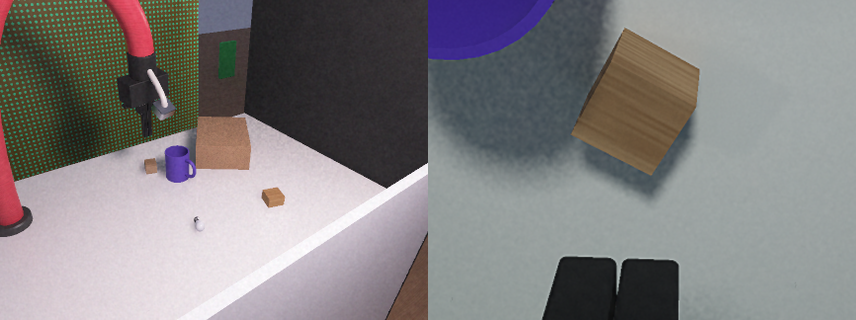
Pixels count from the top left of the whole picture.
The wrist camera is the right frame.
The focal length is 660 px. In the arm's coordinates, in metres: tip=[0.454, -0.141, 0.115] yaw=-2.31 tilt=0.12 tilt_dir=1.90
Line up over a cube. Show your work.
Cube: at (638, 102)
Where the gripper would land: (660, 91)
Error right in the image: about -0.007 m
Error up in the image: about -0.005 m
Image right, in the arm's axes = (cos(yaw), sin(yaw)) = (cos(-2.31), sin(-2.31)) = (-0.674, -0.739)
Image up, in the arm's axes = (-sin(yaw), cos(yaw)) = (0.739, -0.674)
Move = error right * image right + error up * image up = -0.007 * (-0.674, -0.739) + (-0.005) * (0.739, -0.674) = (0.001, 0.009) m
Goal = tip + move = (0.454, -0.141) + (0.001, 0.009) = (0.455, -0.132) m
Distance to move = sqrt(0.001^2 + 0.009^2) = 0.009 m
Lined up before the move (within 0.02 m)? 0.009 < 0.02, so yes
